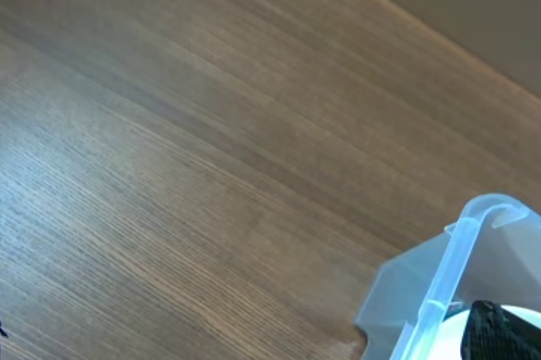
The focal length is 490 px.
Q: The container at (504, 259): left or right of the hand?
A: It's right for the container at (504, 259).
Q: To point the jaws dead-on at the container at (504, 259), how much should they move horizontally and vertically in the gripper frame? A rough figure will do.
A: Move the gripper 18 centimeters to the right and 14 centimeters down.
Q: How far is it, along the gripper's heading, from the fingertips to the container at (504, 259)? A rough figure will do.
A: Roughly 19 centimeters.
